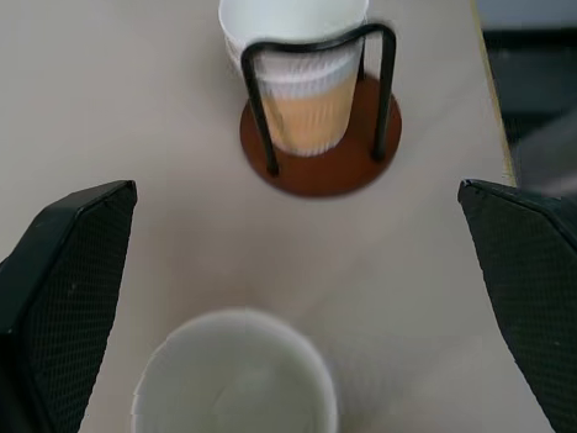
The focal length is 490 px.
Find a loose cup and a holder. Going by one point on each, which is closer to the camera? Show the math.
Loose cup: pixel (232, 387), depth ≈ 25.1 cm
Holder: pixel (319, 159), depth ≈ 30.0 cm
Comparison: 25.1 < 30.0
Answer: loose cup
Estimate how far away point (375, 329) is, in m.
0.257
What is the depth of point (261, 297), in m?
0.274
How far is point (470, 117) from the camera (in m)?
0.307
